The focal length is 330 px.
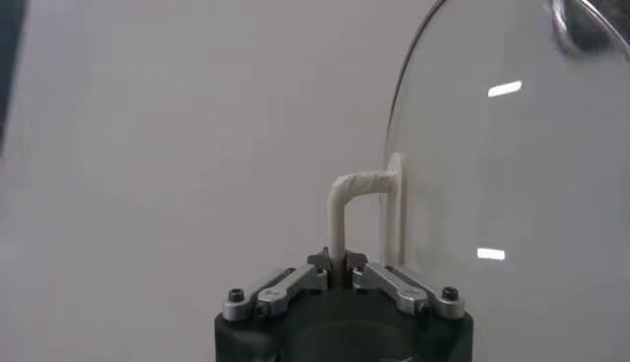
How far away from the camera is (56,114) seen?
63.9 centimetres

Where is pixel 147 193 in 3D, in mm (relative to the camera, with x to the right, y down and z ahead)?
(-299, 12, 575)

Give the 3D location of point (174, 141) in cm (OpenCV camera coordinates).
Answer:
(-24.5, -7.9, 56.6)

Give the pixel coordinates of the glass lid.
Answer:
[513, 167]

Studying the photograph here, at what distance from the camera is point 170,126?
570mm

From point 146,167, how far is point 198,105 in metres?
0.148

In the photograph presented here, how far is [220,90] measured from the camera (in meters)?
0.547

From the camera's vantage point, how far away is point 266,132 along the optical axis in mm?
517

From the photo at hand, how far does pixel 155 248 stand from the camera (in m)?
0.564

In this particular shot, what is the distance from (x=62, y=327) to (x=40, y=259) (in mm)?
137

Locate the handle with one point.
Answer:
(337,218)

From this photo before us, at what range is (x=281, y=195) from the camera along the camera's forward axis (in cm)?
50.2

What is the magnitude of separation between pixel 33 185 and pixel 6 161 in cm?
9.5

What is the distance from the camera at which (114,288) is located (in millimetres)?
575

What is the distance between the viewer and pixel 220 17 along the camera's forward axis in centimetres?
56.0

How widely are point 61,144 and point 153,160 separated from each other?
21.9cm
